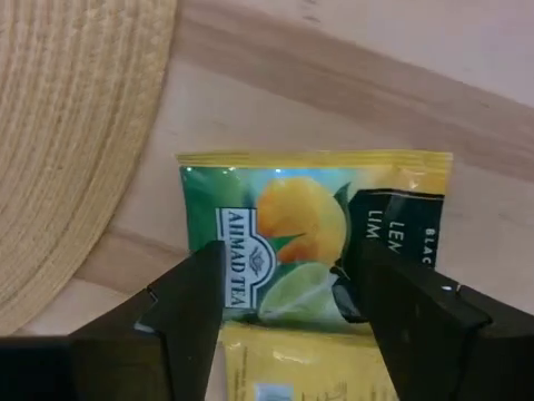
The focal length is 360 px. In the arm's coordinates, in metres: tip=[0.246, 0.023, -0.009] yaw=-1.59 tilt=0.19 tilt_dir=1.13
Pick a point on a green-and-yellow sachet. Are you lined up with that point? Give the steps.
Green-and-yellow sachet: pixel (310, 241)
Going straight down, the gripper lands at: (301, 256)
Gap right in the image ≈ 0.002 m
Gap up in the image ≈ 0.006 m
Image right, in the arm's axes = (cos(yaw), sin(yaw)) = (cos(-1.59), sin(-1.59)) = (-0.019, -1.000)
Image up, in the arm's axes = (-sin(yaw), cos(yaw)) = (1.000, -0.019)
Move = gap right · image right + gap up · image up = 0.002 · (-0.019, -1.000) + 0.006 · (1.000, -0.019) = (0.006, -0.002) m
Goal = tip + move = (0.246, 0.023) + (0.006, -0.002) = (0.252, 0.021) m
Distance to move = √(0.006² + (-0.002)²) = 0.006 m
Lined up (within 0.02 m)? 0.006 < 0.02, so yes
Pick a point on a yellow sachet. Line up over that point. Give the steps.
Yellow sachet: pixel (289, 373)
Going straight down, the gripper lands at: (301, 256)
Gap right in the image ≈ -0.003 m
Gap up in the image ≈ -0.045 m
Image right, in the arm's axes = (cos(yaw), sin(yaw)) = (cos(-1.59), sin(-1.59)) = (-0.019, -1.000)
Image up, in the arm's axes = (-sin(yaw), cos(yaw)) = (1.000, -0.019)
Move = gap right · image right + gap up · image up = -0.003 · (-0.019, -1.000) + (-0.045) · (1.000, -0.019) = (-0.045, 0.004) m
Goal = tip + move = (0.246, 0.023) + (-0.045, 0.004) = (0.201, 0.027) m
Distance to move = √((-0.045)² + 0.004²) = 0.045 m
Lined up before the move (within 0.02 m)? 0.045 ≥ 0.02, so no
